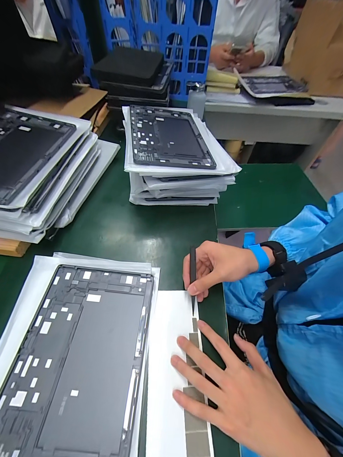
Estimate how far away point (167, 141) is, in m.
0.449
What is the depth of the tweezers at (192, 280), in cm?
32.6
